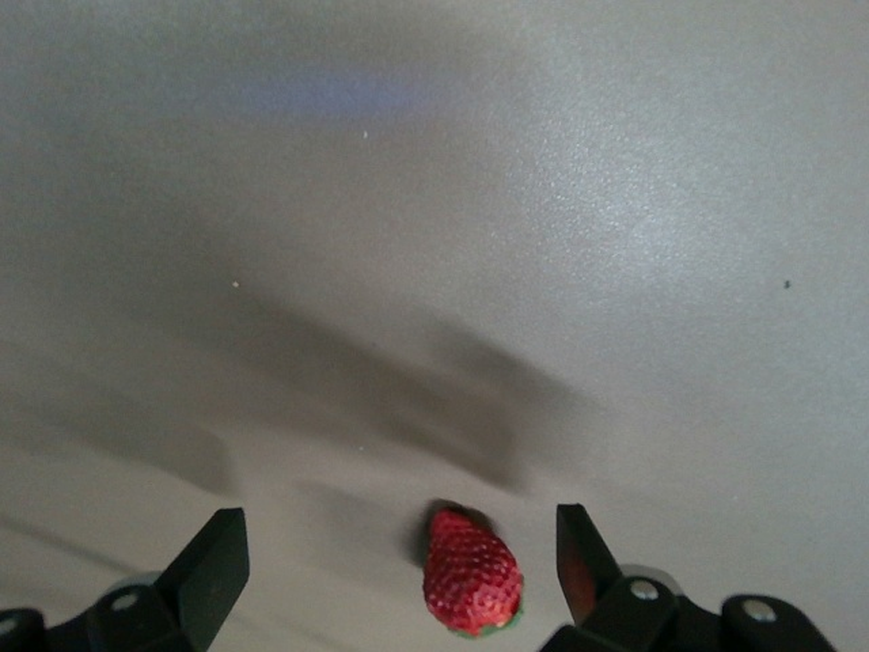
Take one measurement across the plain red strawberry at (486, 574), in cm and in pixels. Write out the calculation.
Physical size ≈ 3.0 cm
Endpoints: (425, 568), (522, 579)
Size in pixels = √((522 − 425)² + (579 − 568)²) = 98 px
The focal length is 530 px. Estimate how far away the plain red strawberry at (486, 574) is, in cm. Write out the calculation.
Distance from the camera = focal length × physical size ÷ size in pixels = 530 × 3.0 ÷ 98 = 16.2 cm
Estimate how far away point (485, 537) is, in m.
0.164
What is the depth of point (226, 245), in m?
0.143
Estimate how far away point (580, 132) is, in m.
0.134
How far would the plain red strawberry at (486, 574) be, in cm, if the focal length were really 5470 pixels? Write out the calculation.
Distance from the camera = focal length × physical size ÷ size in pixels = 5470 × 3.0 ÷ 98 = 167.4 cm
